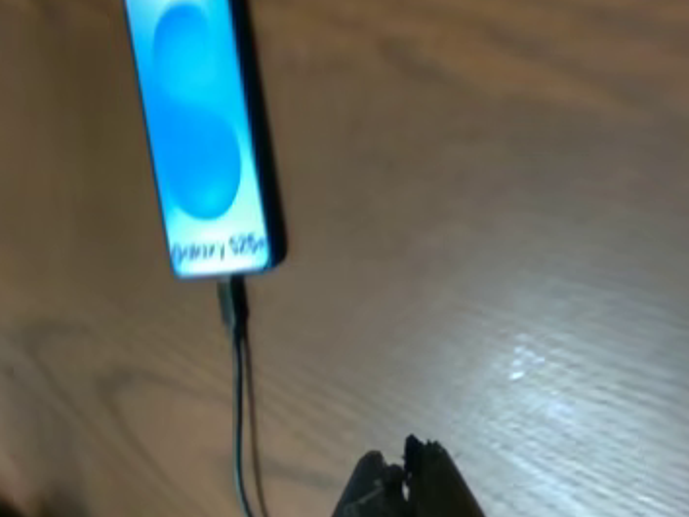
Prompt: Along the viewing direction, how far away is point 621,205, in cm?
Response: 20.3 cm

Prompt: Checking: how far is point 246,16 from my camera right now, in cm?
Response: 28.7 cm

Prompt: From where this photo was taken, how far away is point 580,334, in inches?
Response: 8.6 in

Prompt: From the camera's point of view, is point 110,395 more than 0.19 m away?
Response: Yes

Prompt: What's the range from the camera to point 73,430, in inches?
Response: 17.1 in

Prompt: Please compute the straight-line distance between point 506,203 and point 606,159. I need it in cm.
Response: 3.8 cm

